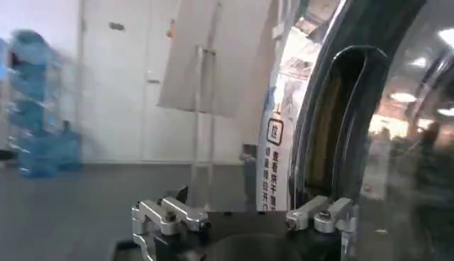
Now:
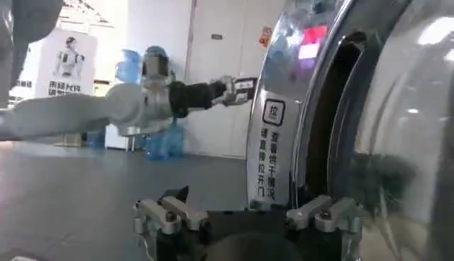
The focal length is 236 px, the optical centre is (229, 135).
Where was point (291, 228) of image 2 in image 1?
on the gripper
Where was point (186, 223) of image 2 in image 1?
on the gripper
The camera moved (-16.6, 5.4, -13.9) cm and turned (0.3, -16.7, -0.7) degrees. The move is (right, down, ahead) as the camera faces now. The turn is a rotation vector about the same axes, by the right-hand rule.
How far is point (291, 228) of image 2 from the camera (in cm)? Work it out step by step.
Match in image 1: it moves with the camera, so can't triangulate
Depth ≈ 12.7 cm
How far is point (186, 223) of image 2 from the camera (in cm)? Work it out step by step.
Match in image 1: it moves with the camera, so can't triangulate
Depth ≈ 12.9 cm
